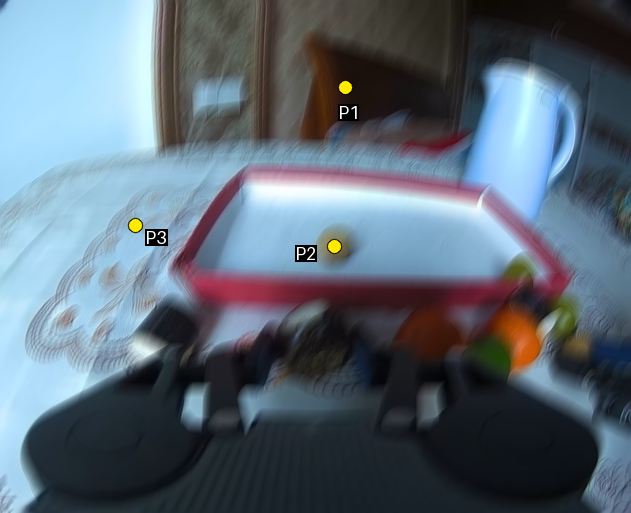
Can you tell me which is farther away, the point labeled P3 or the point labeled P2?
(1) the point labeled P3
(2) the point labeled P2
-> 1
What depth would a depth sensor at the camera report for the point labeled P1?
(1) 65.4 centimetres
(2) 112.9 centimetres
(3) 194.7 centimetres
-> 2
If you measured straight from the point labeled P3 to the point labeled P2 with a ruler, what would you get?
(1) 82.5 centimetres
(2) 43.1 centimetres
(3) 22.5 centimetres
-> 3
